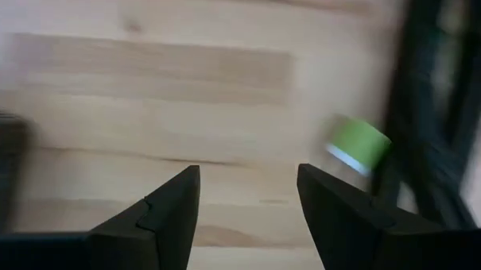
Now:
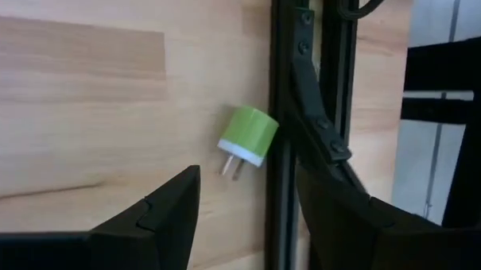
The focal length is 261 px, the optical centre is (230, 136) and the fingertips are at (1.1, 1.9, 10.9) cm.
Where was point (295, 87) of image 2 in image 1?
[409, 110]
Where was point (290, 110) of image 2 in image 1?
[403, 130]
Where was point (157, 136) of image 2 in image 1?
[279, 134]
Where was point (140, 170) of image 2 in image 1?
[262, 158]
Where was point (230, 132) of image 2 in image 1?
[338, 140]
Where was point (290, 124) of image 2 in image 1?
[402, 144]
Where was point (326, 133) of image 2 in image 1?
[437, 157]
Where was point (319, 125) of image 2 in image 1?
[432, 146]
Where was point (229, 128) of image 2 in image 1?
[337, 136]
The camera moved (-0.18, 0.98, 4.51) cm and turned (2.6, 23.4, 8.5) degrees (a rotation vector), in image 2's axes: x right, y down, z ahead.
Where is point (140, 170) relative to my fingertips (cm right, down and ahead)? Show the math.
In image 1: (262, 158)
Lens distortion: small
Without the rotation = (262, 158) rotated by (-2.6, -23.4, -8.5) degrees = (157, 174)
Shift in x = 157 - 140 = 17 px
Pixels from centre = 157 - 230 = -73 px
Depth = (focal length · move right - pixels from centre · move ahead) / shift = (261 · (-0.18) - (-73) · 4.51) / 17 = (-46.98 - (-329.23)) / 17 = 282.25 / 17 = 16.6 cm
Right of the camera = (x - centre x) · depth / focal length = (140 - 230) · 16.6 / 261 = -5.7 cm
Down from the camera = (y - centre y) · depth / focal length = (170 - 136) · 16.6 / 261 = 2.2 cm
From the fingertips = (right, down, depth) - fingertips = (-5.7, 2.2, 16.6) - (1.1, 1.9, 10.9) = (-6.8, 0.3, 5.7) cm
Between the fingers? no
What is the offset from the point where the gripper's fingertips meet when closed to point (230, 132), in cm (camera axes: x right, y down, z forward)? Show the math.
In image 1: (338, 140)
Lens distortion: small
Without the rotation = (338, 140) rotated by (-2.6, -23.4, -8.5) degrees = (226, 144)
Shift in y = 144 - 132 = 12 px
Pixels from centre = 144 - 136 = 8 px
Depth = (focal length · move down - pixels from centre · move ahead) / shift = (261 · 0.98 - 8 · 4.51) / 12 = (255.78 - 36.08) / 12 = 219.7 / 12 = 18.3 cm
Right of the camera = (x - centre x) · depth / focal length = (230 - 230) · 18.3 / 261 = 0.0 cm
Down from the camera = (y - centre y) · depth / focal length = (132 - 136) · 18.3 / 261 = -0.3 cm
From the fingertips = (right, down, depth) - fingertips = (0.0, -0.3, 18.3) - (1.1, 1.9, 10.9) = (-1.1, -2.2, 7.4) cm
Between the fingers? no
